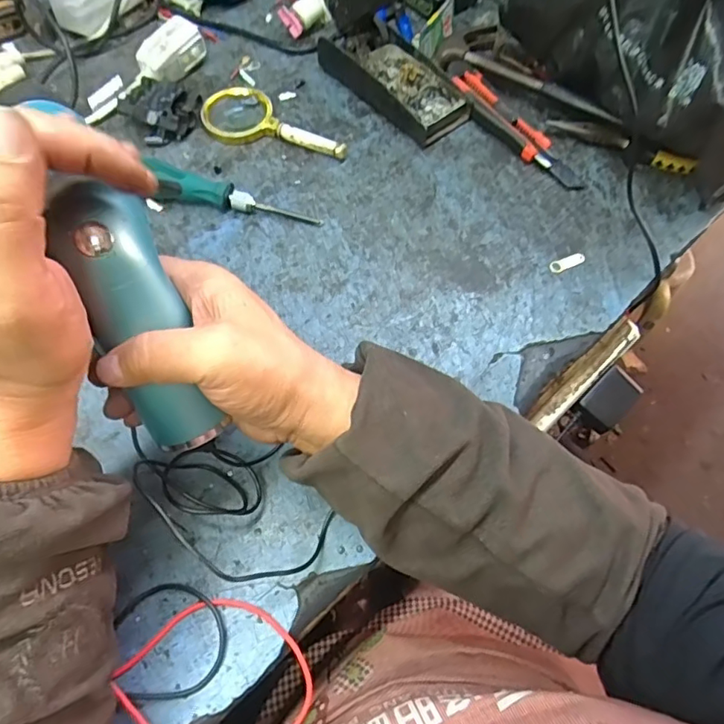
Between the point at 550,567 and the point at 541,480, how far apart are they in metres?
0.05

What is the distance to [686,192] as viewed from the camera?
513 mm

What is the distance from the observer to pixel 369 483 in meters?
0.29

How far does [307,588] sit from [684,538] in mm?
229

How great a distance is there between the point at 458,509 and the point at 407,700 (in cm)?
12.5

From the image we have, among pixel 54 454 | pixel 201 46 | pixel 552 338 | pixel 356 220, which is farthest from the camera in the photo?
pixel 201 46

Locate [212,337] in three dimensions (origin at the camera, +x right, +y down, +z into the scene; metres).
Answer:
(-0.073, -0.012, 0.264)

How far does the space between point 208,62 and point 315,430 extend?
0.47m

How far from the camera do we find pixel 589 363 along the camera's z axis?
46.2 centimetres

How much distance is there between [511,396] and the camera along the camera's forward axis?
0.41 m

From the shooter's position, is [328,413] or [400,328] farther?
[400,328]

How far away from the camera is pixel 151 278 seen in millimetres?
278

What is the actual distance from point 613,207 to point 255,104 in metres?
0.36

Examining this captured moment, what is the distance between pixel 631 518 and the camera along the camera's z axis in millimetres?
318

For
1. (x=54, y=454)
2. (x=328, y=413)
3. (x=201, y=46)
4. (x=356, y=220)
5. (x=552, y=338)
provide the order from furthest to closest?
(x=201, y=46) → (x=356, y=220) → (x=552, y=338) → (x=328, y=413) → (x=54, y=454)

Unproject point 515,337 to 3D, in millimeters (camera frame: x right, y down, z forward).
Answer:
(123, -19, 433)

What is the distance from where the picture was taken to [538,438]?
34.1 cm

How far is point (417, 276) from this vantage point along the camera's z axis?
461 mm

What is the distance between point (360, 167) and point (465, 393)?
0.28 metres

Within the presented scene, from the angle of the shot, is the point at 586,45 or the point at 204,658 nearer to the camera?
the point at 204,658

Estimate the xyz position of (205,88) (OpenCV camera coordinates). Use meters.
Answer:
(-0.162, -0.283, 0.558)

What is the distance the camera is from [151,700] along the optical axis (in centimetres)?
31.4

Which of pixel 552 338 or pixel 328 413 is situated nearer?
pixel 328 413
